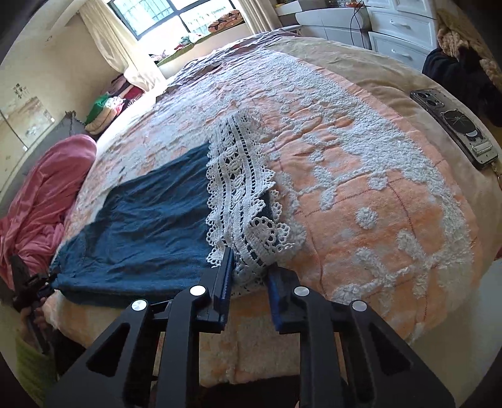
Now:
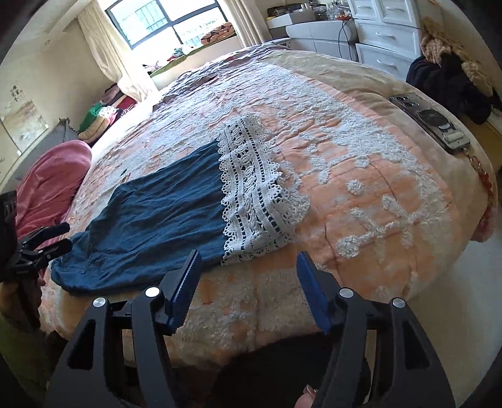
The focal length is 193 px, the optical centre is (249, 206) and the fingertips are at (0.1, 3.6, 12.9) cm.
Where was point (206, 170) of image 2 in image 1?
[194, 177]
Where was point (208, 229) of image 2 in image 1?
[193, 252]
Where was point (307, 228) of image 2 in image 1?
[299, 268]
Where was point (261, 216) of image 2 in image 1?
[239, 244]
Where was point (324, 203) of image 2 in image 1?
[324, 238]
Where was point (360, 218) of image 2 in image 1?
[366, 261]
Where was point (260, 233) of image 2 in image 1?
[242, 267]
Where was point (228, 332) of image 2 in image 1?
[208, 366]
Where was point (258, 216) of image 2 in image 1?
[237, 244]
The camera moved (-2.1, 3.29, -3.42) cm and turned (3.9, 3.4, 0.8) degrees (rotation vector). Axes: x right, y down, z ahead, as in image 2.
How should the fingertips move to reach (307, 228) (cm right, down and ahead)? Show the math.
Same point in image 1: (299, 268)
Lens distortion: small
Without the rotation = (299, 268) rotated by (-3.9, -3.4, -0.8) degrees = (289, 281)
Parallax in y = 281 - 228 = 53 px
Pixels from centre = 281 - 206 = 75 px
Depth = (focal length * move down - pixels from centre * move ahead) / parallax = (193 * 3.29 - 75 * (-3.42)) / 53 = (634.97 - (-256.5)) / 53 = 891.47 / 53 = 16.8 cm
Right of the camera ~ 5.3 cm
Down from the camera ~ 1.9 cm
From the fingertips = (right, down, depth) - fingertips = (5.3, 1.9, 16.8) - (0.1, 3.6, 12.9) = (5.2, -1.7, 3.9) cm
Between the fingers? no
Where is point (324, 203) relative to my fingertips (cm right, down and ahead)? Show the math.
Same point in image 1: (324, 238)
Lens distortion: small
Without the rotation = (324, 238) rotated by (-3.9, -3.4, -0.8) degrees = (313, 250)
Parallax in y = 250 - 203 = 47 px
Pixels from centre = 250 - 206 = 44 px
Depth = (focal length * move down - pixels from centre * move ahead) / parallax = (193 * 3.29 - 44 * (-3.42)) / 47 = (634.97 - (-150.48)) / 47 = 785.45 / 47 = 16.7 cm
Right of the camera ~ 6.9 cm
Down from the camera ~ -0.3 cm
From the fingertips = (right, down, depth) - fingertips = (6.9, -0.3, 16.7) - (0.1, 3.6, 12.9) = (6.8, -3.9, 3.8) cm
Between the fingers? no
